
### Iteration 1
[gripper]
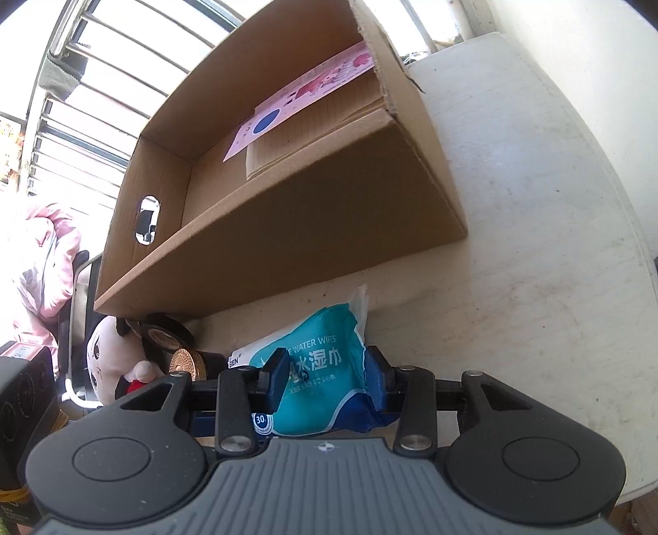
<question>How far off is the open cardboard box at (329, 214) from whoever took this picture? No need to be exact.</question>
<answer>I'd estimate 151 mm.</answer>

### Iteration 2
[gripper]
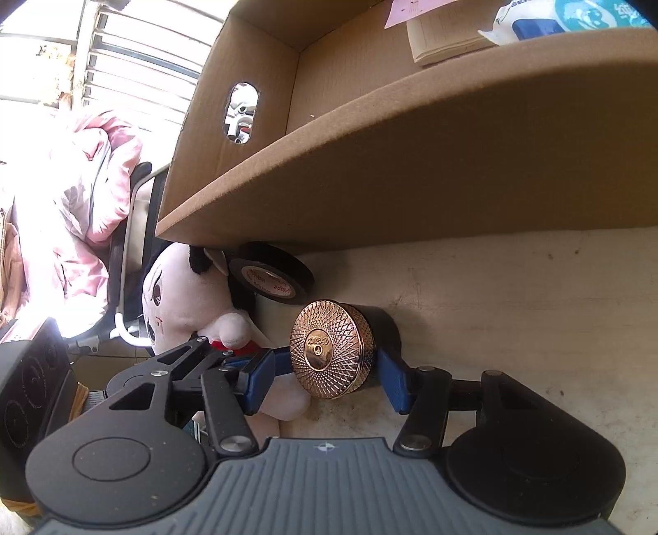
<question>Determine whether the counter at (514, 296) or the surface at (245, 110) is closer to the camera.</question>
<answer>I'd say the counter at (514, 296).</answer>
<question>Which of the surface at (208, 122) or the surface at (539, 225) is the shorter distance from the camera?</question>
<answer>That's the surface at (539, 225).</answer>
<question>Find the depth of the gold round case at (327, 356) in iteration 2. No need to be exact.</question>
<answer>Its depth is about 135 mm.</answer>
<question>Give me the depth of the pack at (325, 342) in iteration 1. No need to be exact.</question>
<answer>It's 137 mm away.</answer>
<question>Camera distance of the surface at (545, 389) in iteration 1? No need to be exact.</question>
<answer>It's 133 mm away.</answer>
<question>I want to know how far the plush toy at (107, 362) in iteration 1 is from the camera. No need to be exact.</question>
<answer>The depth is 308 mm.</answer>
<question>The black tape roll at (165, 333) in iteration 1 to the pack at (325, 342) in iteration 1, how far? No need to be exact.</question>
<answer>About 249 mm, straight-line.</answer>
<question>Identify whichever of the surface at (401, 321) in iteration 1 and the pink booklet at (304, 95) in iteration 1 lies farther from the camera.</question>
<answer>the pink booklet at (304, 95) in iteration 1</answer>
